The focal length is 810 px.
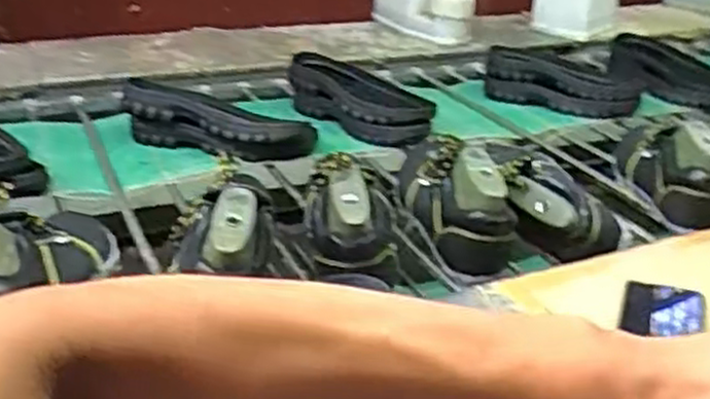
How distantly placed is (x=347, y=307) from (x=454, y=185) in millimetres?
579

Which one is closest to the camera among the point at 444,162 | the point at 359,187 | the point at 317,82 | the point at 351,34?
the point at 359,187

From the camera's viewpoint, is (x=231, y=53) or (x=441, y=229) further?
(x=231, y=53)

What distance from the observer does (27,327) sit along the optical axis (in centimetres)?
32.0

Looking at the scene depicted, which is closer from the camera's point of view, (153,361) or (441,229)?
(153,361)

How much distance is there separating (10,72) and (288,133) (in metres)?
0.554

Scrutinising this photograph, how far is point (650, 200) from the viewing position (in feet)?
3.482

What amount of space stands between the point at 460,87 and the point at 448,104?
0.417 feet

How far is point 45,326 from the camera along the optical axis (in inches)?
12.71

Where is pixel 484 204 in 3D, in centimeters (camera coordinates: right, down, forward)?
(13.8, 0.5, 85.5)

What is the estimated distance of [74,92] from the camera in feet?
4.567

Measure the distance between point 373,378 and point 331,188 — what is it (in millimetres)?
508

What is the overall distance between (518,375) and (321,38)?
4.978 feet

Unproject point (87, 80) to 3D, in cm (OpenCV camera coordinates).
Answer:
(-44.8, -20.0, 140.4)

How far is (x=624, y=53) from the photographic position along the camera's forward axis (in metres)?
1.766

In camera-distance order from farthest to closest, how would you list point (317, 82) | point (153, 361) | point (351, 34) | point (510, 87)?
point (351, 34)
point (510, 87)
point (317, 82)
point (153, 361)

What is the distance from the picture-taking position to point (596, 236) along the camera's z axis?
902 millimetres

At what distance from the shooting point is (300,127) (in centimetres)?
121.4

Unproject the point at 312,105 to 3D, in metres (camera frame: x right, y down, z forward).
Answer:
(-0.071, -0.160, 1.385)

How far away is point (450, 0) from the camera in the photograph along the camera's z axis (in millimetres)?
1780

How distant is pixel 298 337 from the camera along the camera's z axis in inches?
13.48

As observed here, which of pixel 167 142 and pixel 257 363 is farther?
pixel 167 142

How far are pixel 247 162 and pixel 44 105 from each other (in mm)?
426
